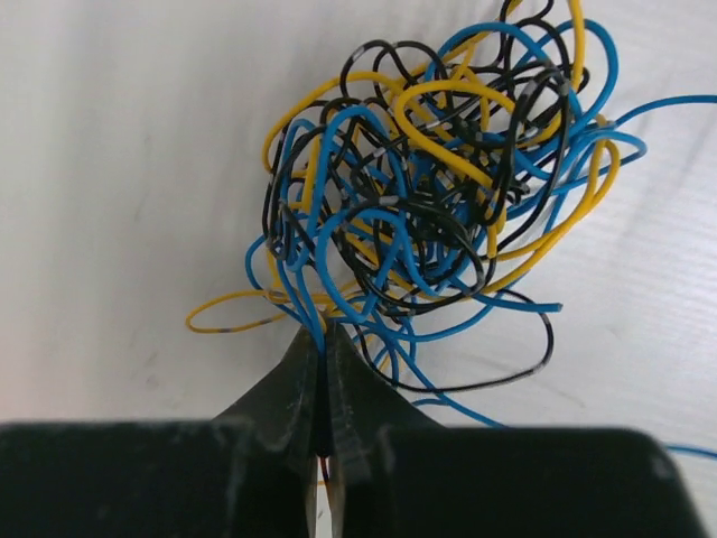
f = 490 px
point-to-point distance the point at (15, 124)–the point at (290, 318) (centimetres) ... 11.4
line length the point at (130, 175) to the point at (679, 163) (centimetres) ... 17.1
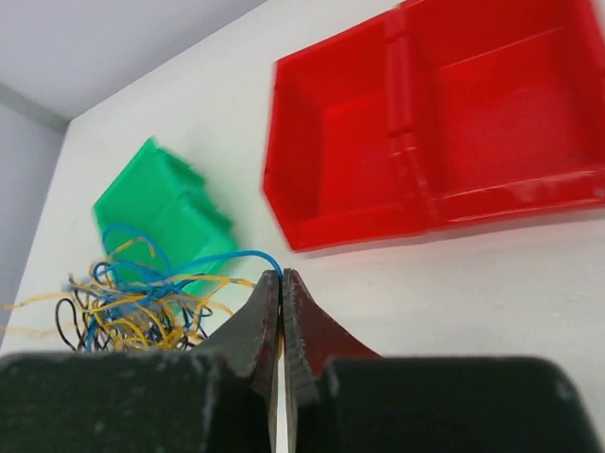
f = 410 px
point-to-point distance the point at (250, 66)–the point at (208, 144) (centimetres) ... 12.5
line length the point at (347, 389) to the point at (194, 246) (centimetres) ... 46.6
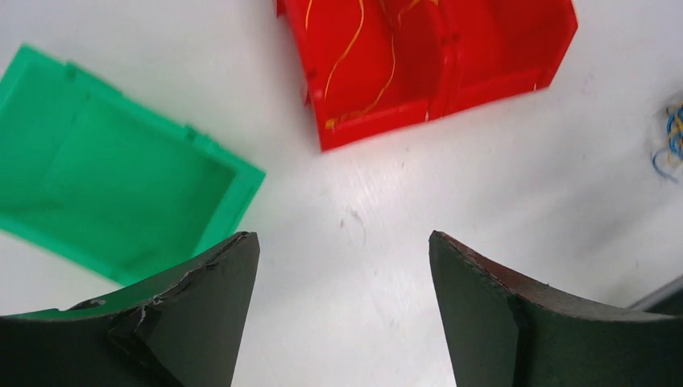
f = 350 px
point-to-point distance the point at (192, 18)–the point at (305, 135) (centimetres) ... 15.1
line length the point at (279, 303) to the point at (573, 85) (centimetres) ... 39.8
